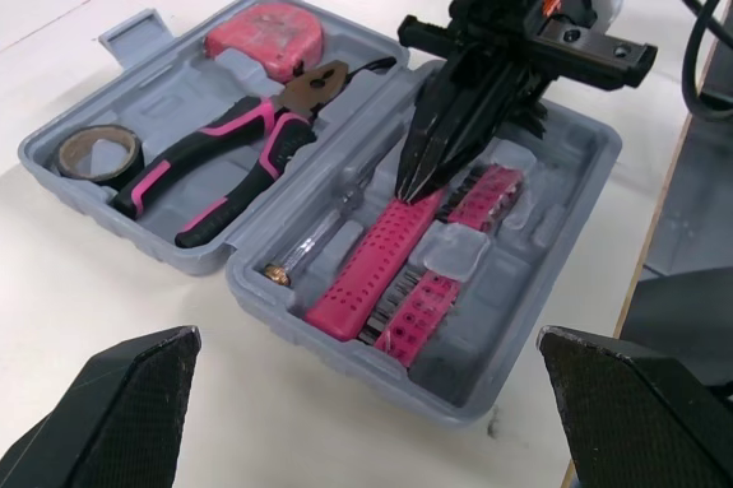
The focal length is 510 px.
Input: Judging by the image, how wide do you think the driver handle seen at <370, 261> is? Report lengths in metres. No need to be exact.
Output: 0.02 m
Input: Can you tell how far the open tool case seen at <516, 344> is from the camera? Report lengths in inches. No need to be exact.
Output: 8 in
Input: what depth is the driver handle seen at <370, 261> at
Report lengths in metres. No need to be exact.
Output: 0.22 m
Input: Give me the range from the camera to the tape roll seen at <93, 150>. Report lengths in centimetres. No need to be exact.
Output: 26 cm
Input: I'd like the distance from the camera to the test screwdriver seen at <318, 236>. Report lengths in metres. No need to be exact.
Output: 0.23 m
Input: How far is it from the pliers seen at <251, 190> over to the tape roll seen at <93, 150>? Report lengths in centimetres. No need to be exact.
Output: 9 cm
